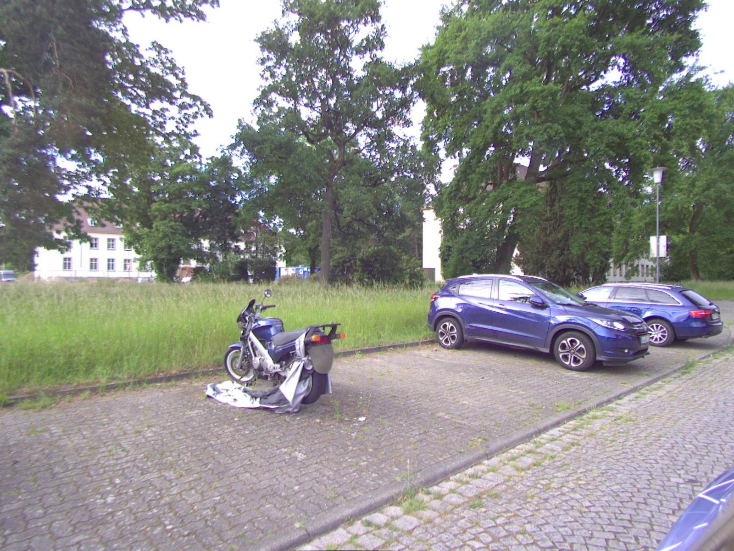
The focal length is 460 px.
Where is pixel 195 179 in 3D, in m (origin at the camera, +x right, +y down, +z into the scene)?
(-17.93, -9.59, 46.64)

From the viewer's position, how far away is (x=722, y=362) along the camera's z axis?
920 centimetres

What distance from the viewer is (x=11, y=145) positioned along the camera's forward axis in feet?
53.9

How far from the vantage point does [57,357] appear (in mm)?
5998

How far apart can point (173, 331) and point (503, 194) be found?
81.2 ft

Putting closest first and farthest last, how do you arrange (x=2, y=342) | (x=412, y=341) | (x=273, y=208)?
(x=2, y=342) < (x=412, y=341) < (x=273, y=208)

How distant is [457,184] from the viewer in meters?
34.6

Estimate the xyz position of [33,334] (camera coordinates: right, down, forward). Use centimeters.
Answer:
(-457, 77, 605)

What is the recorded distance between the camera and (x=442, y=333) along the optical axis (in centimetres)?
1007

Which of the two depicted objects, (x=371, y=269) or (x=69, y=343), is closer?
(x=69, y=343)

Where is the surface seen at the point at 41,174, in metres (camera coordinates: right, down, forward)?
(-12.40, -3.71, 16.77)

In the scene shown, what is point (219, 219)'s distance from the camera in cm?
4746

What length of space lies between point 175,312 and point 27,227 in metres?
13.9

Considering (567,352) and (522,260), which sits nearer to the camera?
(567,352)

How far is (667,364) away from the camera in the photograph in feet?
28.3

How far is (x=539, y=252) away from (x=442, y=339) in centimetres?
4247

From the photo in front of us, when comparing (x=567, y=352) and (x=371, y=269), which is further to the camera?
(x=371, y=269)

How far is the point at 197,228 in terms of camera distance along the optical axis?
4976 cm

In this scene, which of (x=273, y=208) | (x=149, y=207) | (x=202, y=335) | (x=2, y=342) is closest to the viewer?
(x=2, y=342)

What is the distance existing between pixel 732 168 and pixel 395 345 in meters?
56.7

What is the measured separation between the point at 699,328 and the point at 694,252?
5330cm

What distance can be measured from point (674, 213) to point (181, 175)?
178 feet

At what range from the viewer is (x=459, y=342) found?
9680mm
